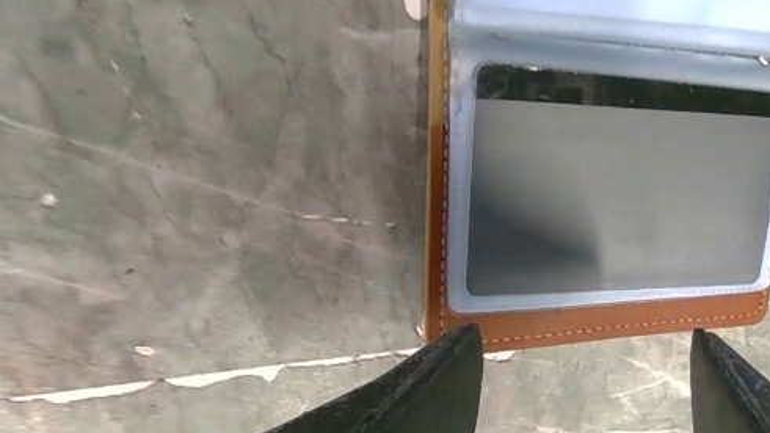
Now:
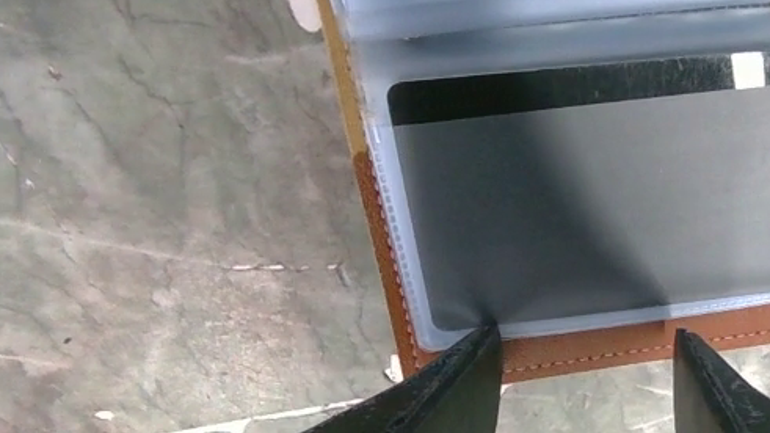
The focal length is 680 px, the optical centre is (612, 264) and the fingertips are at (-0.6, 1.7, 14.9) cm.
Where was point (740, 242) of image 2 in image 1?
[712, 239]
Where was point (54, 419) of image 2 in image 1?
[92, 351]
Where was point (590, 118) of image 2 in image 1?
[623, 119]
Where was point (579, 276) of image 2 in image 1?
[589, 256]
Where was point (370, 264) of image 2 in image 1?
[422, 225]
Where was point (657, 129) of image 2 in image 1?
[669, 136]
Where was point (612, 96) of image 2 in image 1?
[642, 104]
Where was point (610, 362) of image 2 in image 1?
[601, 335]
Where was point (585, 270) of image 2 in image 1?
[594, 251]
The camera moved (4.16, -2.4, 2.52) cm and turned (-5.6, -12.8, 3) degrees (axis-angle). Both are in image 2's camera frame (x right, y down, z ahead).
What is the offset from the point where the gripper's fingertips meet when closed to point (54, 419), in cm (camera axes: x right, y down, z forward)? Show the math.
Same point in image 1: (92, 351)
Lens distortion: small
Corrected for the turn = (92, 351) rotated by (5.6, 12.8, -3) degrees = (306, 297)
Shift in x = 306 - 54 = 252 px
Pixels from centre = 306 - 612 = -306 px
Depth = (focal length * move right - pixels from centre * move ahead) / shift = (680 * 4.16 - (-306) * 2.52) / 252 = (2828.8 - (-771.12)) / 252 = 3599.92 / 252 = 14.3 cm
Right of the camera: about -11.9 cm
Down from the camera: about 3.3 cm
From the fingertips = (right, down, depth) - fingertips = (-11.9, 3.3, 14.3) - (-0.6, 1.7, 14.9) = (-11.3, 1.6, -0.6) cm
Between the fingers? no
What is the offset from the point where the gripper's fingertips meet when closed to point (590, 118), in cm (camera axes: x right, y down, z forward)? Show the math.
Same point in image 1: (623, 119)
Lens distortion: small
Corrected for the turn = (623, 119) rotated by (5.6, 12.8, -3) degrees = (771, 38)
Shift in x = 771 - 590 = 181 px
Pixels from centre = 771 - 612 = 159 px
Depth = (focal length * move right - pixels from centre * move ahead) / shift = (680 * 4.16 - 159 * 2.52) / 181 = (2828.8 - 400.68) / 181 = 2428.12 / 181 = 13.4 cm
Right of the camera = (x - centre x) * depth / focal length = (590 - 612) * 13.4 / 680 = -0.4 cm
Down from the camera = (y - centre y) * depth / focal length = (118 - 264) * 13.4 / 680 = -2.9 cm
From the fingertips = (right, down, depth) - fingertips = (-0.4, -2.9, 13.4) - (-0.6, 1.7, 14.9) = (0.2, -4.6, -1.5) cm
Between the fingers? no
